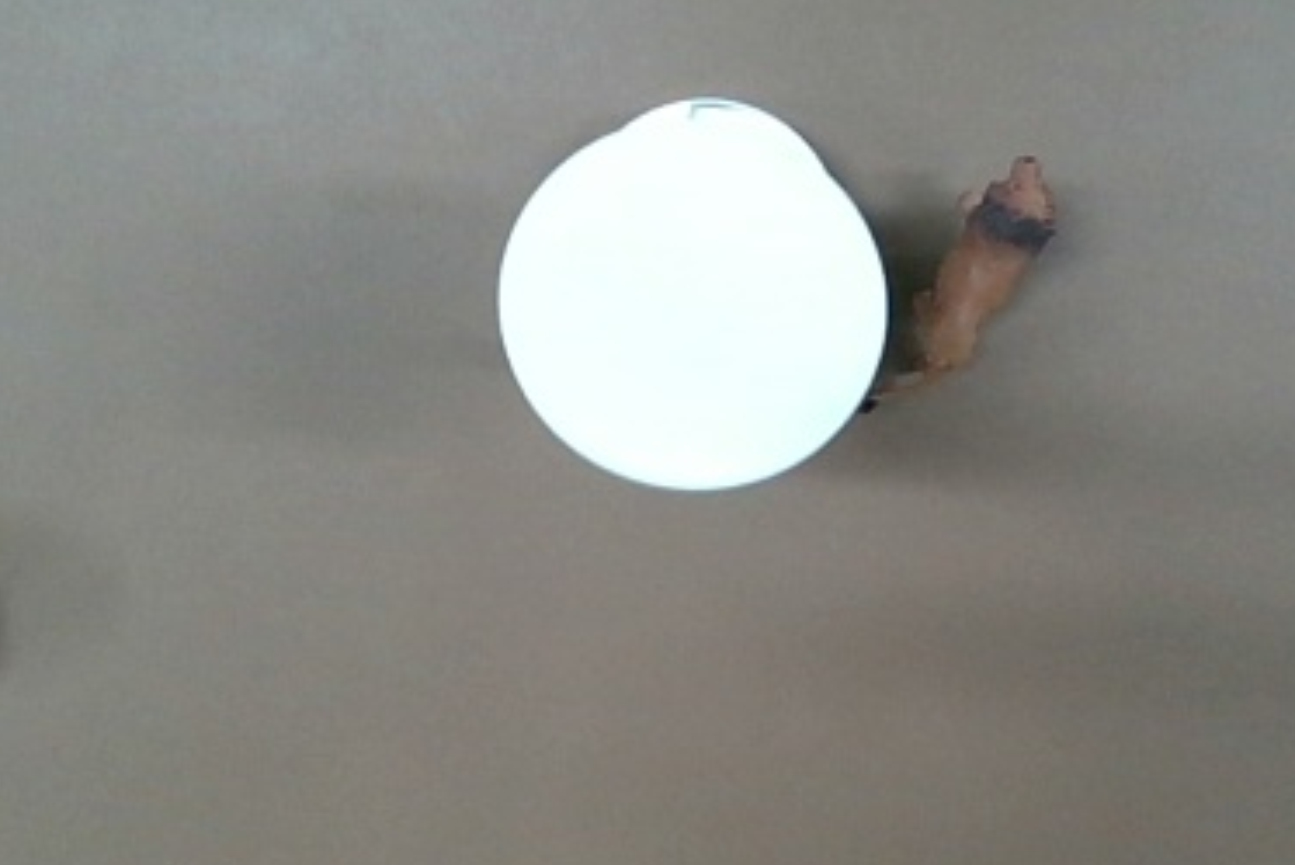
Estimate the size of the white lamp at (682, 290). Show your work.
Physical size ≈ 11.4 cm
Endpoints: (587, 146), (796, 461)
Apparent size = √((796 - 587)² + (461 - 146)²) = 378 px
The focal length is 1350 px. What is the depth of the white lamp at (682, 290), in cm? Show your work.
Distance = focal length · physical size / apparent size = 1350 · 11.4 / 378 = 40.7 cm
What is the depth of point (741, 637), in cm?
64.8
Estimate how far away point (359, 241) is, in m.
0.614
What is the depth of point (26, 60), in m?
0.600
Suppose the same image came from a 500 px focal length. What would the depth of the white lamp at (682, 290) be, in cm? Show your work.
Distance = focal length · physical size / apparent size = 500 · 11.4 / 378 = 15.1 cm
